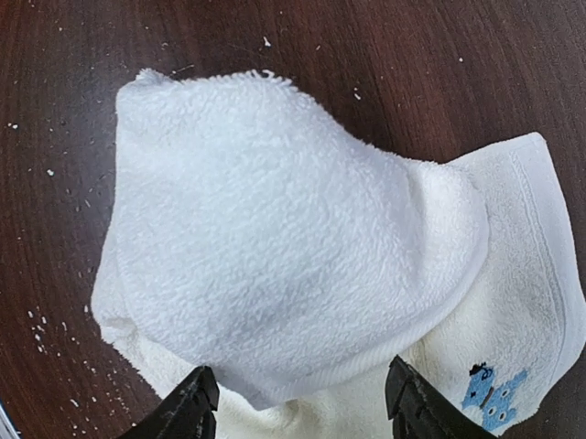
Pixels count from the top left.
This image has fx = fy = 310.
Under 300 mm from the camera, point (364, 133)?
Yes.
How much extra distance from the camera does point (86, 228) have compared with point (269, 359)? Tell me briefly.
Point (86, 228) sits 41 mm further back.
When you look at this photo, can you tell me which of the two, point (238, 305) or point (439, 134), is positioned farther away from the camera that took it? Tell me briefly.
Point (439, 134) is the more distant one.
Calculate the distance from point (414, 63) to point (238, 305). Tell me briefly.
Just about 125 mm.
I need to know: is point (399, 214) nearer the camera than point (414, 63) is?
Yes.
